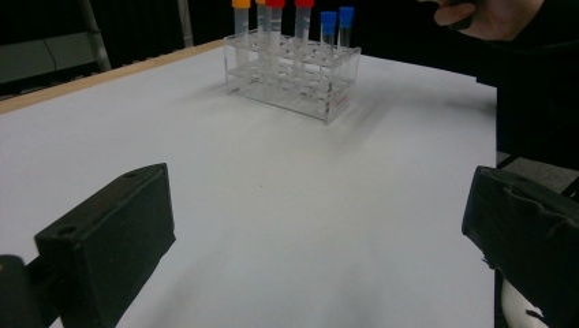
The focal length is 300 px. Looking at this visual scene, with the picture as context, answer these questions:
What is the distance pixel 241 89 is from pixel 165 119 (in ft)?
0.362

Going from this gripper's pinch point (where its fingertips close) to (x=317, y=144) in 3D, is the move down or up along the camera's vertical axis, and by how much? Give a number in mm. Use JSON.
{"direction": "up", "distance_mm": 27}

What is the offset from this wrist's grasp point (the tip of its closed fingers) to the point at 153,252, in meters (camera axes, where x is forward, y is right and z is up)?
(-0.039, -0.044, -0.015)

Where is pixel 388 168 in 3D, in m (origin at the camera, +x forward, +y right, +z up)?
(0.285, 0.096, -0.005)

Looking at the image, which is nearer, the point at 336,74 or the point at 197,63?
the point at 336,74

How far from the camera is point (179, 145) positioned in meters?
0.299

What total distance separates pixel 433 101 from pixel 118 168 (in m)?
0.407

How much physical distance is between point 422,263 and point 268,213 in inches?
4.46

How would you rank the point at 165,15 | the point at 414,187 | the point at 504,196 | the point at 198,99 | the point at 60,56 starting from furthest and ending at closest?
1. the point at 165,15
2. the point at 60,56
3. the point at 198,99
4. the point at 414,187
5. the point at 504,196

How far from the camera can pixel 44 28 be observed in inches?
63.69

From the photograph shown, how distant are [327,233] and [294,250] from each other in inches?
1.15

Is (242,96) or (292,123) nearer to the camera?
(292,123)

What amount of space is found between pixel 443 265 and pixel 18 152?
37.6cm

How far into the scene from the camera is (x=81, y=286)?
0.054 metres

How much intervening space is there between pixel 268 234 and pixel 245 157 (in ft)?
0.323

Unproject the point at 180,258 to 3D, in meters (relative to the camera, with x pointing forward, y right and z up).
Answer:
(0.191, -0.069, -0.061)

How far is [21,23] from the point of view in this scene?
5.024 ft

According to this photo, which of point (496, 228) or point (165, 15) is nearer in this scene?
point (496, 228)

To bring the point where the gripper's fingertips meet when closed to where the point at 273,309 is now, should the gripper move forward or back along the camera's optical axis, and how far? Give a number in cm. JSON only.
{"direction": "forward", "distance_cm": 5.4}

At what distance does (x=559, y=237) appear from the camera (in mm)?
62

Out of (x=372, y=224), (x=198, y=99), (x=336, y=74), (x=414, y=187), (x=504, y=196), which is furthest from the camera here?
(x=198, y=99)

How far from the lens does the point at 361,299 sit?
0.174m

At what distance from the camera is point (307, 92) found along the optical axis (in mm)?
347

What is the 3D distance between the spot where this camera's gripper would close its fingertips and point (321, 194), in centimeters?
13.9

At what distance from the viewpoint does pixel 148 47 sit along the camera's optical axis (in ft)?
7.311

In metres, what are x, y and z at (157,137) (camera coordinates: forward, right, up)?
(0.310, -0.137, 0.028)

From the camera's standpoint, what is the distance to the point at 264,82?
37.5cm
